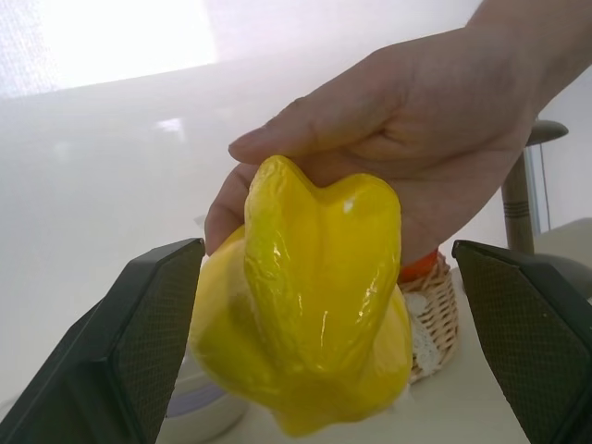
A string stretched from the point at column 521, row 320 to the point at column 516, row 400 would measure 18 millimeters.
From the camera's viewpoint, the farther of the point at column 516, row 400 and the point at column 118, row 92 is the point at column 118, row 92.
Along the camera's viewing axis, the point at column 527, row 222 is 508 millimeters out.
Ranking the point at column 521, row 320 and the point at column 474, row 159 by depth, the farther comes out as the point at column 474, row 159.
In camera coordinates, the point at column 234, row 313 has a depth of 92 millimeters.
The range from the camera to the point at column 251, row 322 is 88 millimeters.
Measured point to point, the point at column 474, row 159 and the point at column 251, row 322 are 125 millimeters apart.
